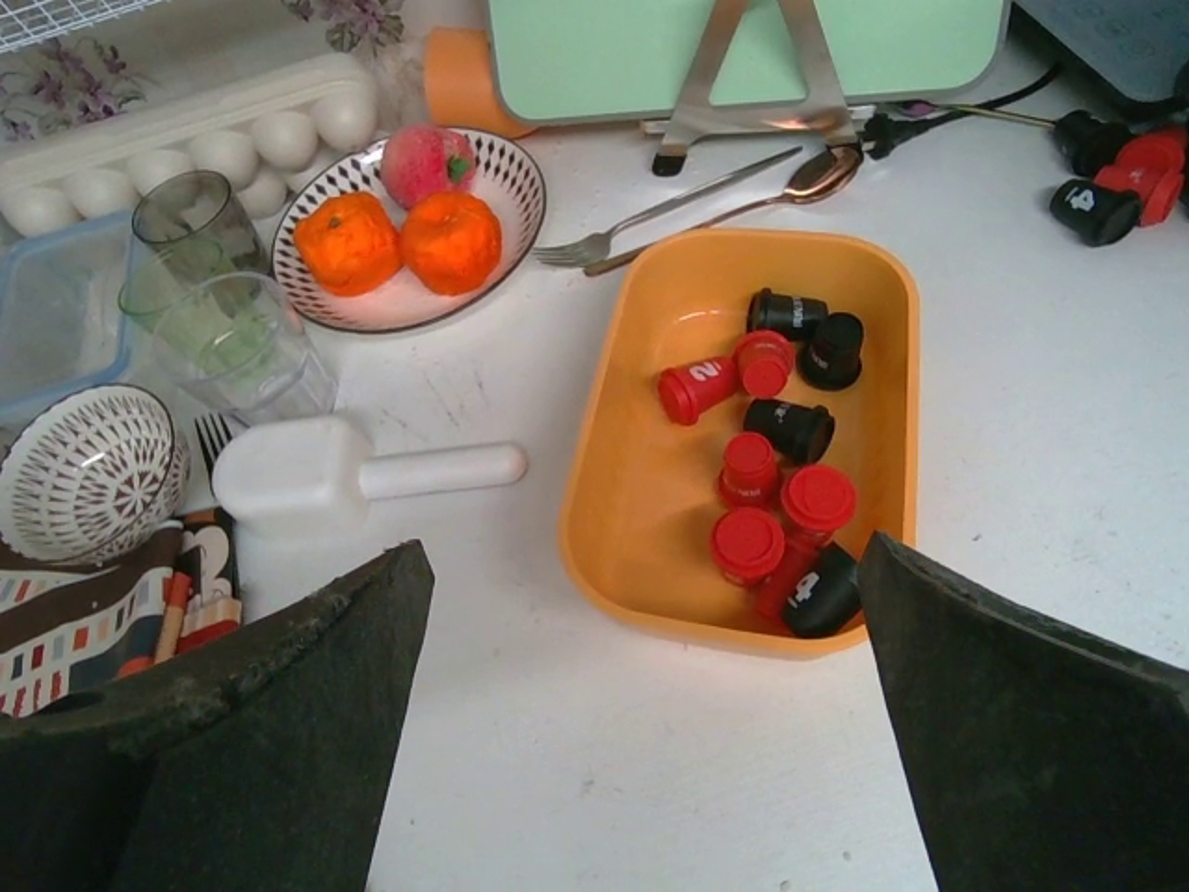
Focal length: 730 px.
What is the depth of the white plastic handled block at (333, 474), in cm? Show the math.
True span: about 18.2 cm
Endpoints: (214, 489), (522, 452)
Span in the image = sqrt((522 - 214)^2 + (489 - 452)^2) = 310 px
Distance from the camera = focal length * true span / span in the image = 730 * 18.2 / 310 = 42.9 cm
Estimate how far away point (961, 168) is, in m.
0.52
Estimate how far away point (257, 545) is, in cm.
45.0
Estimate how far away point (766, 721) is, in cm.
35.6
